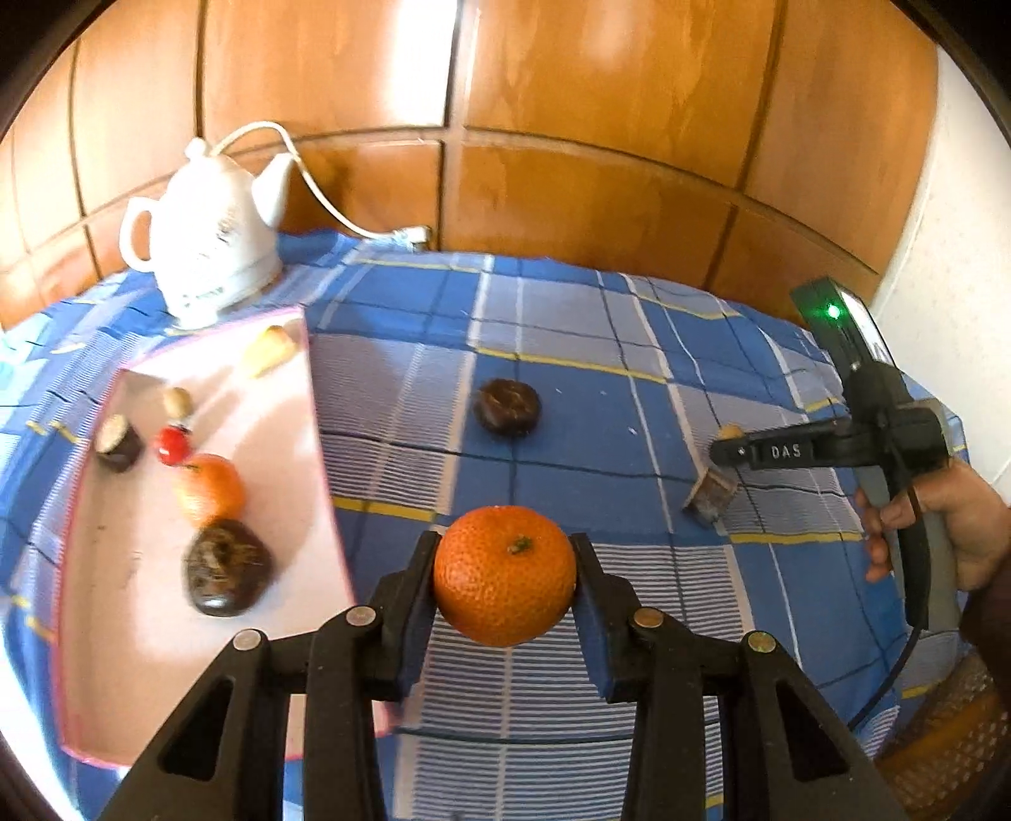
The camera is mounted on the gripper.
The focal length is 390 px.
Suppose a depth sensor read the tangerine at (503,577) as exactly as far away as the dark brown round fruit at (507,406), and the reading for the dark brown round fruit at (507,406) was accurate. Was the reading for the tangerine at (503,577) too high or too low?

too high

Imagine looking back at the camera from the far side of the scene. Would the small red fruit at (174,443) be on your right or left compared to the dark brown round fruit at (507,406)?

right

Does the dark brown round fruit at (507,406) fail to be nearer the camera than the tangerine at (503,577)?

yes

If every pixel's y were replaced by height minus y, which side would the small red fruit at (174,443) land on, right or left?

left

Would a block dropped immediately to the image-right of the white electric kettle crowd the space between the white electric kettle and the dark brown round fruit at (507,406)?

yes

